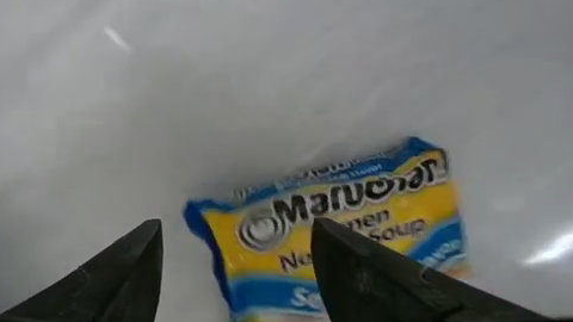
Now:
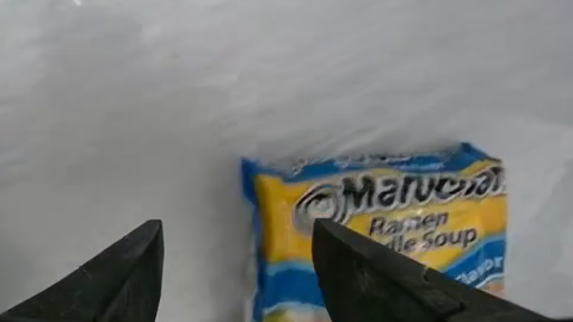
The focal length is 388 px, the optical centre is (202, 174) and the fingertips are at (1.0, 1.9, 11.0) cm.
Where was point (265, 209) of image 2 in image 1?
[213, 237]
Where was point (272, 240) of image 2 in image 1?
[225, 261]
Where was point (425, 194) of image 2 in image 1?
[357, 199]
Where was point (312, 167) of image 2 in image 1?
[254, 194]
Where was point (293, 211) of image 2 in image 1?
[237, 235]
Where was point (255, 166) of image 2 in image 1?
[199, 205]
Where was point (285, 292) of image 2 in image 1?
[250, 301]
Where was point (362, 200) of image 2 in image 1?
[296, 215]
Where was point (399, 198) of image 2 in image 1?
[332, 207]
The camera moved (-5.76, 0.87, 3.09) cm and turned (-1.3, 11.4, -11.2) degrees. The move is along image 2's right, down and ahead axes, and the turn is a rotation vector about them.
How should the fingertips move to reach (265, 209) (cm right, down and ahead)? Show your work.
Same point in image 1: (213, 237)
Lens distortion: small
With the camera's turn undone = (213, 237) rotated by (1.3, -11.4, 11.2) degrees = (124, 222)
Parallax in x = 124 - 265 = -141 px
Pixels from centre = 124 - 202 = -78 px
Depth = (focal length × move right - pixels from centre × move ahead) / parallax = (388 × (-5.76) - (-78) × 3.09) / (-141) = (-2234.88 - (-241.02)) / (-141) = -1993.86 / (-141) = 14.1 cm
Right of the camera = (x - centre x) × depth / focal length = (265 - 202) × 14.1 / 388 = 2.3 cm
Down from the camera = (y - centre y) × depth / focal length = (209 - 174) × 14.1 / 388 = 1.3 cm
Offset = (right, down, depth) - fingertips = (2.3, 1.3, 14.1) - (1.0, 1.9, 11.0) = (1.3, -0.6, 3.1) cm
Between the fingers? no
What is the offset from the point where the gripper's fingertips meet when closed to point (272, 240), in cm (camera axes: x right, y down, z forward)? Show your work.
Same point in image 1: (225, 261)
Lens distortion: small
With the camera's turn undone = (225, 261) rotated by (1.3, -11.4, 11.2) degrees = (131, 248)
Parallax in x = 131 - 272 = -141 px
Pixels from centre = 131 - 202 = -71 px
Depth = (focal length × move right - pixels from centre × move ahead) / parallax = (388 × (-5.76) - (-71) × 3.09) / (-141) = (-2234.88 - (-219.39)) / (-141) = -2015.49 / (-141) = 14.3 cm
Right of the camera = (x - centre x) × depth / focal length = (272 - 202) × 14.3 / 388 = 2.6 cm
Down from the camera = (y - centre y) × depth / focal length = (240 - 174) × 14.3 / 388 = 2.4 cm
Offset = (right, down, depth) - fingertips = (2.6, 2.4, 14.3) - (1.0, 1.9, 11.0) = (1.6, 0.5, 3.3) cm
Between the fingers? no
